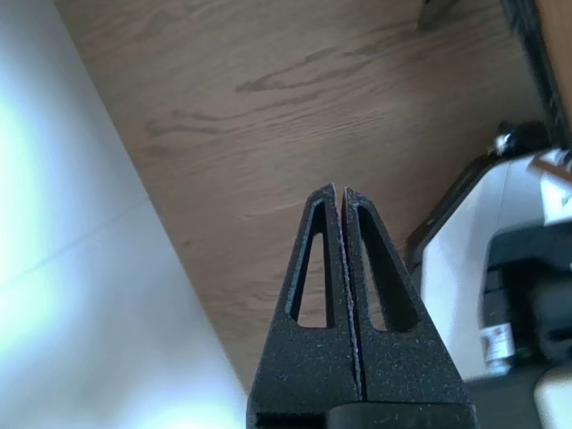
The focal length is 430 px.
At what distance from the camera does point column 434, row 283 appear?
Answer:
65.5 centimeters
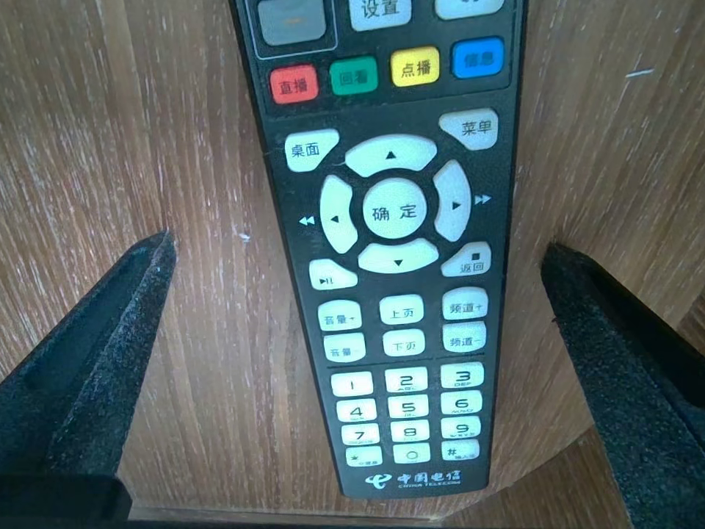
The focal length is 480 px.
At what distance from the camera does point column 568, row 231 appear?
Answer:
13.0 centimeters
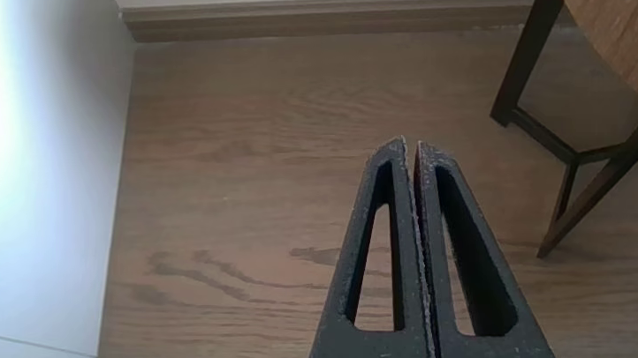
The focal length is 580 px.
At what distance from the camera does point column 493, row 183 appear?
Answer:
89.1 centimeters
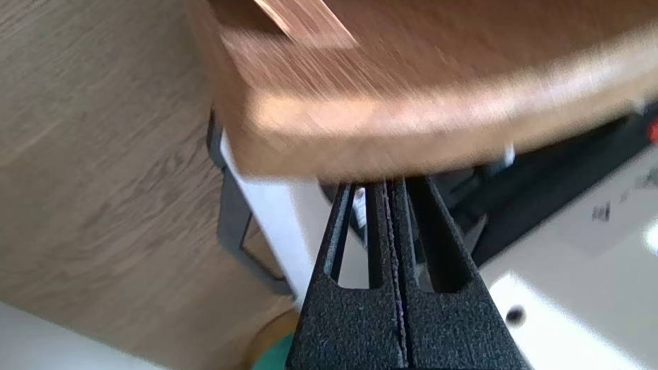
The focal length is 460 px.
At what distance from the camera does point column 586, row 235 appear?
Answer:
23.4 centimeters
